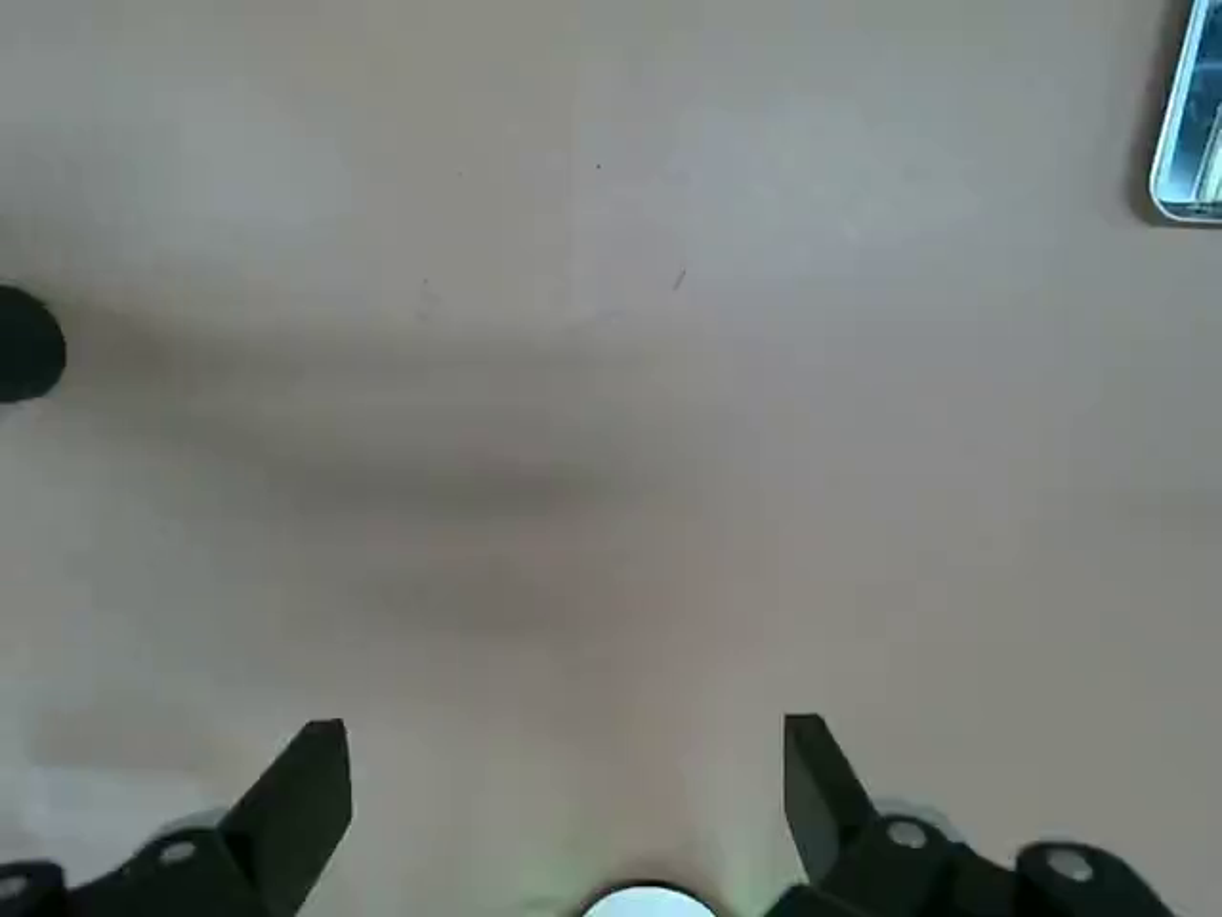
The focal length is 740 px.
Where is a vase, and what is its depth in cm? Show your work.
Location: (29, 344)
Edges: (33, 297), (33, 398)
Apparent span = 398 - 297 = 101 px
Real span ≈ 8.0 cm
Depth = focal length * real span / apparent span = 740 * 8.0 / 101 = 58.6 cm
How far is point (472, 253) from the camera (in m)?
0.553
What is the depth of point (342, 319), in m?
0.574
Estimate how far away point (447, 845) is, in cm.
69.6
